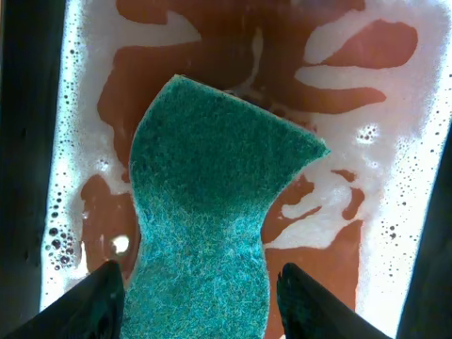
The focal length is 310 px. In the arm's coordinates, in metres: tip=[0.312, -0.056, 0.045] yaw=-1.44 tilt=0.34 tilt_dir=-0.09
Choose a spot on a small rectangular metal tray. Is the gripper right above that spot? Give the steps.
Small rectangular metal tray: pixel (24, 141)
Going straight down, the gripper lands at: (194, 251)
Gap right in the image ≈ -0.063 m
Gap up in the image ≈ 0.041 m
Image right, in the arm's axes = (cos(yaw), sin(yaw)) = (cos(-1.44), sin(-1.44)) = (0.130, -0.991)
Image up, in the arm's axes = (-sin(yaw), cos(yaw)) = (0.991, 0.130)
Move = gap right · image right + gap up · image up = -0.063 · (0.130, -0.991) + 0.041 · (0.991, 0.130) = (0.032, 0.068) m
New position = tip + move = (0.312, -0.056) + (0.032, 0.068) = (0.344, 0.012) m
Distance to move = √(0.032² + 0.068²) = 0.075 m
Lined up (within 0.02 m)? 0.075 ≥ 0.02, so no
